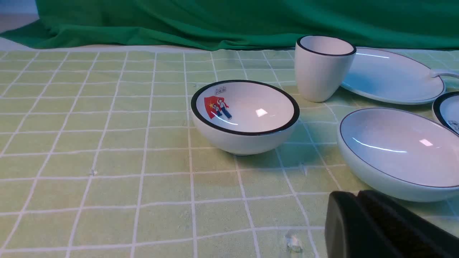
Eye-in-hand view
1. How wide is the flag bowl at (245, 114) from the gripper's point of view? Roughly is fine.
around 10 cm
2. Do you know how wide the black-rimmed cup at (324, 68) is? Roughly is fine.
around 7 cm
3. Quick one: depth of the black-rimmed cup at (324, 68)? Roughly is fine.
around 40 cm
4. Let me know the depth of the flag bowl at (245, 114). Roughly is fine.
around 38 cm
